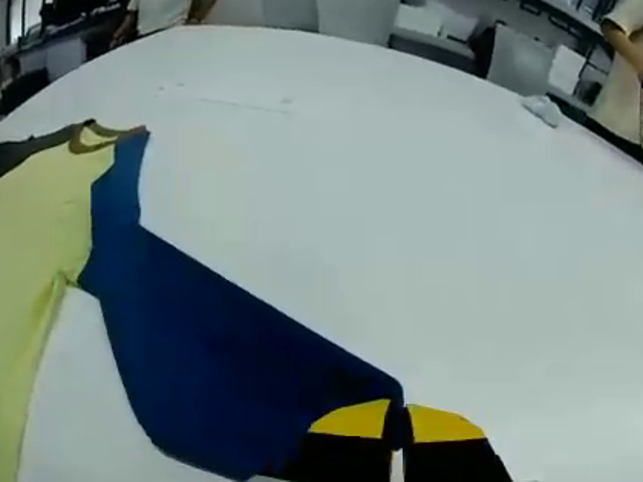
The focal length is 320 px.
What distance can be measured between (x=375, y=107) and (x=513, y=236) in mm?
285

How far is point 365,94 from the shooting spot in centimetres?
49.3

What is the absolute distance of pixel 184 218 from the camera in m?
0.253

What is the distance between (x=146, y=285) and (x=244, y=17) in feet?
8.177

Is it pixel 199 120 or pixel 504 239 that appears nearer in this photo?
pixel 504 239

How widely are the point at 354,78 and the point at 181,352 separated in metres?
0.539

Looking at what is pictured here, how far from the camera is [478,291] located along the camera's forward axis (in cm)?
23.0

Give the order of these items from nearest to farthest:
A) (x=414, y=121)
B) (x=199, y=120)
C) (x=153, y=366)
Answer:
(x=153, y=366) < (x=199, y=120) < (x=414, y=121)

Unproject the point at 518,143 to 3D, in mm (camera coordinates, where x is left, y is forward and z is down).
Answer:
(-333, 469, -178)

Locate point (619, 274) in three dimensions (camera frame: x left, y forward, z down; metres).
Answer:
(-0.354, 0.266, 0.037)

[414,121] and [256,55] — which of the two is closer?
[414,121]

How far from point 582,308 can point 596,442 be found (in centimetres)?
13.5

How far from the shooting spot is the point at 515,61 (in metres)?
1.208

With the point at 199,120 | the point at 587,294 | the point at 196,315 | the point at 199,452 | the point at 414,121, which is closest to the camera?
the point at 199,452

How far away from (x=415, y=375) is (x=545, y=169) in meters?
0.434

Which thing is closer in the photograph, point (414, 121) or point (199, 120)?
point (199, 120)

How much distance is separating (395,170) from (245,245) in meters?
0.184

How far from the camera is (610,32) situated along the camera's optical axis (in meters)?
0.537

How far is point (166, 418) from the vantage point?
143 mm

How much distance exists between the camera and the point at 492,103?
2.024ft

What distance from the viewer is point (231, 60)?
0.569 meters

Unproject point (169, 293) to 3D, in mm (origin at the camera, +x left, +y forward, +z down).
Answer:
(101, 193, 32)

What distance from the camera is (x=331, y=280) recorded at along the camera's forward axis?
225mm
